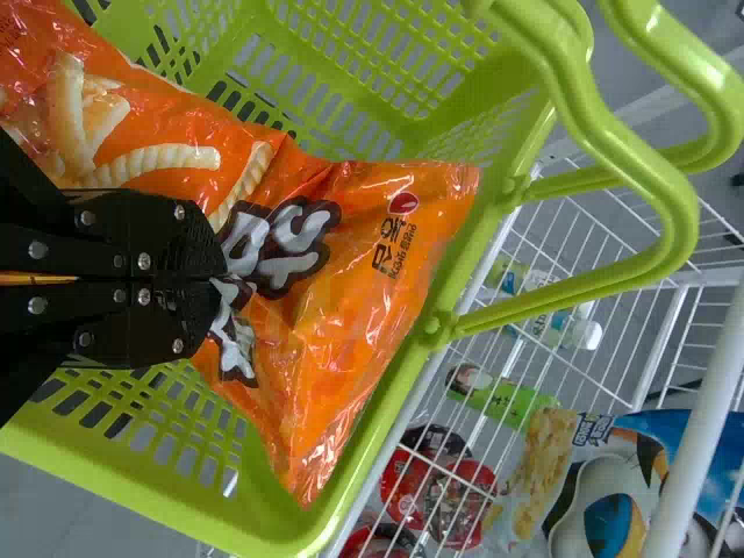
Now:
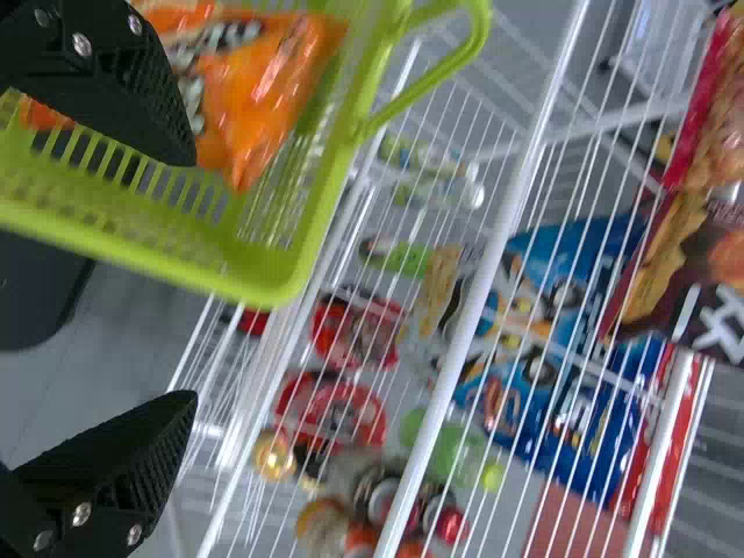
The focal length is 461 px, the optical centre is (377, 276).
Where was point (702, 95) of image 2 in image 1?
out of view
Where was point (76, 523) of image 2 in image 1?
on the gripper
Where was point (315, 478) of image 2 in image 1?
out of view
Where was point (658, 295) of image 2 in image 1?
out of view
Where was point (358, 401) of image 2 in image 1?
out of view
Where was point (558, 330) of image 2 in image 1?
out of view
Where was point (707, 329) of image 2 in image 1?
out of view
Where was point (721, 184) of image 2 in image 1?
out of view
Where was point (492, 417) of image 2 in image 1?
out of view
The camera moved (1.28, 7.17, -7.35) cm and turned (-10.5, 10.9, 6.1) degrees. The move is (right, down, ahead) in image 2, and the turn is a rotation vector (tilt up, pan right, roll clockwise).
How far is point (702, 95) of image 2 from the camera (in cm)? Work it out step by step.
Same point in image 1: out of view, so can't triangulate
Depth by eye: about 39.2 cm
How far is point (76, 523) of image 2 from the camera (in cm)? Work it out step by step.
Same point in image 1: it moves with the camera, so can't triangulate
Depth by eye: about 9.7 cm
